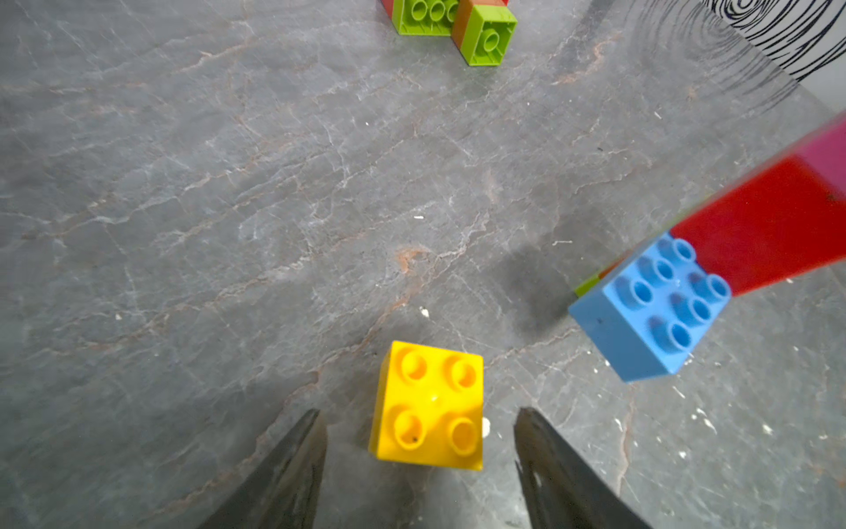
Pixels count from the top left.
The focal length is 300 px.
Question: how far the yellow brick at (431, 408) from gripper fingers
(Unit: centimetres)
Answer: 1.1

